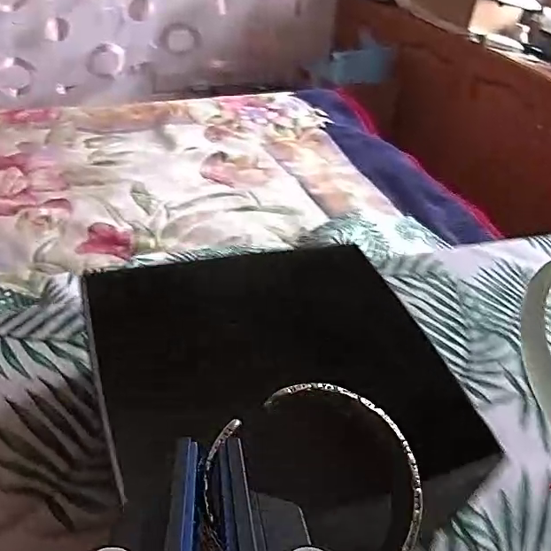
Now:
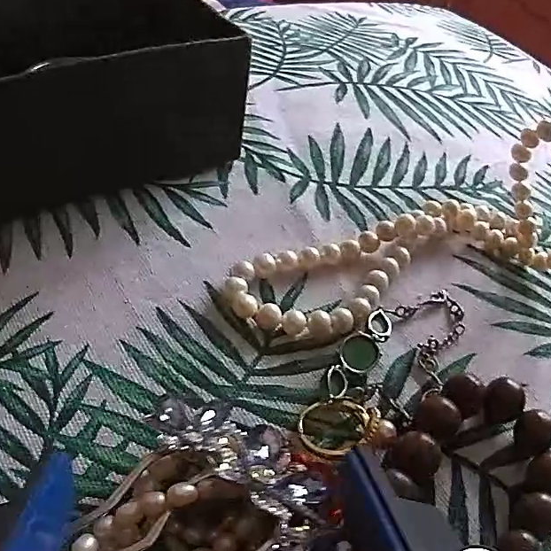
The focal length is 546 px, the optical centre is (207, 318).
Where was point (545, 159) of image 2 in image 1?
out of view
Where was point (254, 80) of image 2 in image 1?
hidden
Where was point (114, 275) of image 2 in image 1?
out of view
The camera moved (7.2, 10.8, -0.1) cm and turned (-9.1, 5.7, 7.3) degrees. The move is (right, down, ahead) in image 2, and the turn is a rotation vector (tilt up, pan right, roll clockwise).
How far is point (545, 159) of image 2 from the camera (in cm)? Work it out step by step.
Match in image 1: out of view, so can't triangulate
Depth by eye ~ 24.6 cm
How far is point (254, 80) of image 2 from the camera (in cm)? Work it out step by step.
Match in image 1: hidden, so can't triangulate
Depth by eye ~ 26.9 cm
